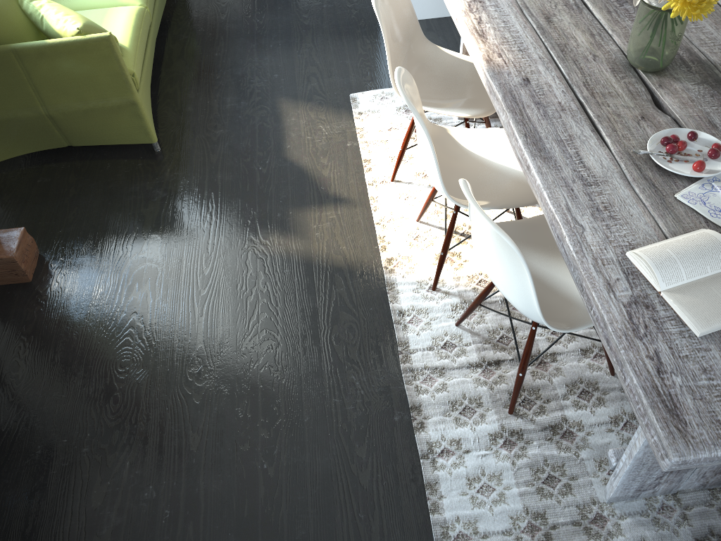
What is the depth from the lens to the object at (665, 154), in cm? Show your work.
Edge pixels: (634, 153), (707, 158)
True size parallel to the image plane: about 19.0 cm
Size in the image = sqrt((707 - 634)^2 + (158 - 153)^2) = 73 px
Focal length: about 620 px
Distance from the camera = focal length * true size / size in the image = 620 * 19.0 / 73 = 161.4 cm
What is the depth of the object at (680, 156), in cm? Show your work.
Edge pixels: (652, 153), (707, 159)
True size parallel to the image plane: about 14.2 cm
Size in the image = sqrt((707 - 652)^2 + (159 - 153)^2) = 55 px
Distance from the camera = focal length * true size / size in the image = 620 * 14.2 / 55 = 160.1 cm
